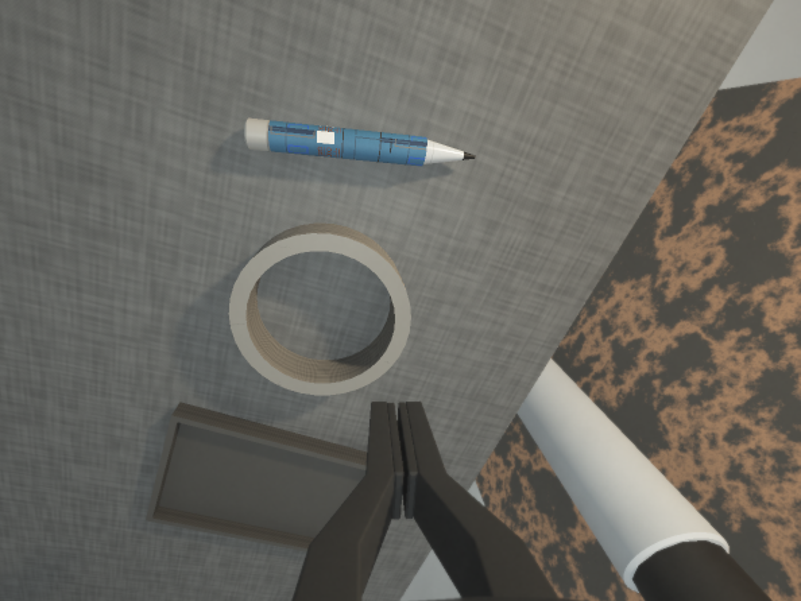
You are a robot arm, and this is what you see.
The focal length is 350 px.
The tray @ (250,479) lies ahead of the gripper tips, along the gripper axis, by 3.9 inches.
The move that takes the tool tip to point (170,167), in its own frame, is 3.9 inches left, 2.4 inches up and 4.2 inches forward.
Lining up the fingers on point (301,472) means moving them 2.1 inches left and 5.6 inches down.
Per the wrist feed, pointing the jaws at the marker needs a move up.
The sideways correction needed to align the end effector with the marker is 0.6 inches left.
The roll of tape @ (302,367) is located 4.5 inches from the end effector's fingertips.
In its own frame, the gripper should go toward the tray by 3.6 inches left and 5.8 inches down.
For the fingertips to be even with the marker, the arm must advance 3.8 inches.
